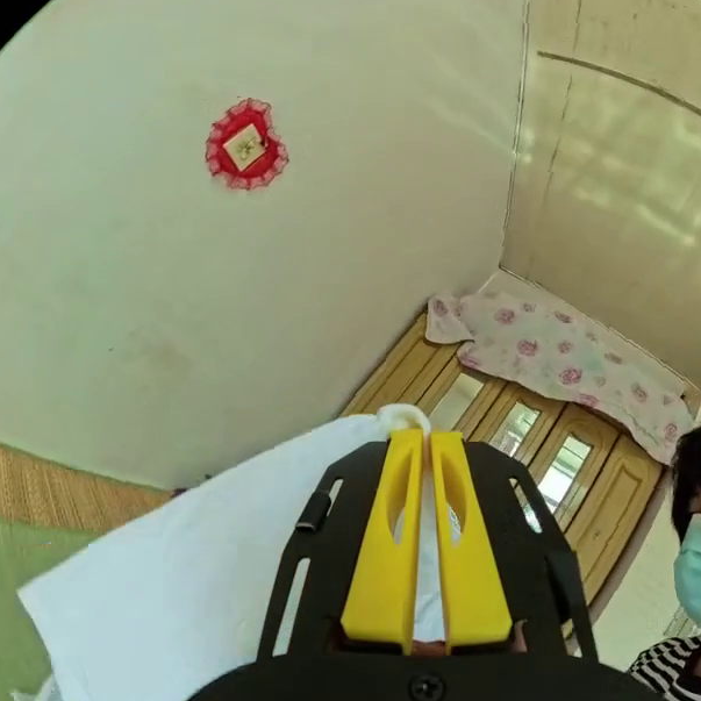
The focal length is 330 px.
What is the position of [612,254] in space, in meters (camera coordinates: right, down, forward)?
(1.677, -0.785, 1.749)

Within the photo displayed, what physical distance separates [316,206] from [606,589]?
225.4 centimetres

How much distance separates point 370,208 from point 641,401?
168.4 centimetres

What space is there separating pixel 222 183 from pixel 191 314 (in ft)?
1.417

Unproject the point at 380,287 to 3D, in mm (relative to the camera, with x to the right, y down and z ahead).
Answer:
(154, -342, 1795)

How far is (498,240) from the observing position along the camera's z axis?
2.406 metres

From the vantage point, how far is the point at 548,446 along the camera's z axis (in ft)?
4.977

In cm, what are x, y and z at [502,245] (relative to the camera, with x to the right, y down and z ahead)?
(119.6, -92.9, 251.4)

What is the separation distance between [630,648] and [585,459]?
43.48 inches

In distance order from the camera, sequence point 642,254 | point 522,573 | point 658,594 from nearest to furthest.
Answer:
point 522,573, point 658,594, point 642,254

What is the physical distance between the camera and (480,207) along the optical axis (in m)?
1.999

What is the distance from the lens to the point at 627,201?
1445mm

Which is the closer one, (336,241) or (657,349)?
(336,241)

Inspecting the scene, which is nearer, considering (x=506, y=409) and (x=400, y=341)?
(x=506, y=409)

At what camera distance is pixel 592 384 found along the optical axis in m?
1.493

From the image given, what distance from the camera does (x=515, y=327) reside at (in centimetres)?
191.6

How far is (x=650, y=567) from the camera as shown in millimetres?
903

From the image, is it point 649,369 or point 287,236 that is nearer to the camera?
point 287,236

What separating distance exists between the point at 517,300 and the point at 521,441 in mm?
985

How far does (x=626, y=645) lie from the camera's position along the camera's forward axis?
28.97 inches

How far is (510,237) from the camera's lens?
7.876 feet

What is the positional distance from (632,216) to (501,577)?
7.674 ft

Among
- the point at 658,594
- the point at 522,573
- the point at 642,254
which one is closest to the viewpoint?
the point at 522,573
